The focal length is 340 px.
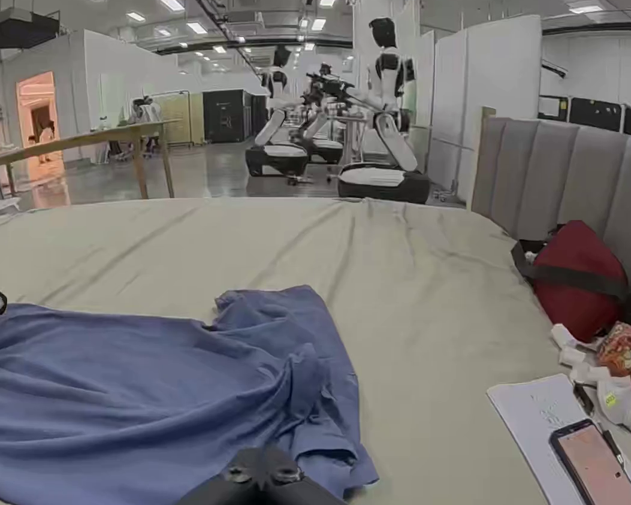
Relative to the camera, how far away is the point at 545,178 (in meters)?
0.731

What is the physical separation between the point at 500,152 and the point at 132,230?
109.1 centimetres

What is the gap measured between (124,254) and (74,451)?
523 millimetres

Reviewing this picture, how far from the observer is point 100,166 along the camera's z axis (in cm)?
591.6

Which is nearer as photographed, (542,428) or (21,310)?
(542,428)

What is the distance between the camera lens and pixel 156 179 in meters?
4.543

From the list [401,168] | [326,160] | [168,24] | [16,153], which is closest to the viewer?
[16,153]

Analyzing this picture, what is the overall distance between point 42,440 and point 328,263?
1.800 feet

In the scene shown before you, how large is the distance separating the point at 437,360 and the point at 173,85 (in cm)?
892.2

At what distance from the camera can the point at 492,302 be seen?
55.3 cm

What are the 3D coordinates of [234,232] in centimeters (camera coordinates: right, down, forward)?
(-19.4, -5.0, 80.0)

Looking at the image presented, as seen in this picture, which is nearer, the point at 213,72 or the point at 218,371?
the point at 218,371

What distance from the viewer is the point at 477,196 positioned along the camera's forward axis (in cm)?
111.8

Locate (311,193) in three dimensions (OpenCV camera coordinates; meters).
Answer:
(-0.027, -0.579, 3.302)

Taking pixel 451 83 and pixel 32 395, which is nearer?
pixel 32 395

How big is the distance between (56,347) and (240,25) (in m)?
9.274

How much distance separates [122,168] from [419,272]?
255.16 inches

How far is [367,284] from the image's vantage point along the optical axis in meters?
0.586

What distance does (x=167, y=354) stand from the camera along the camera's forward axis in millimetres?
372

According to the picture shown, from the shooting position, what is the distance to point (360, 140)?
4.217 metres

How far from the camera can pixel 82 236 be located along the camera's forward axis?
0.774 meters

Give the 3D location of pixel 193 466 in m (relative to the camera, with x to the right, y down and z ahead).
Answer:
(-0.099, 0.176, 0.230)

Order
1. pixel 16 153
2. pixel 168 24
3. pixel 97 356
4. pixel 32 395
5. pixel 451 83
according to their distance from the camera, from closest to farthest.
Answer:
pixel 32 395 < pixel 97 356 < pixel 16 153 < pixel 451 83 < pixel 168 24
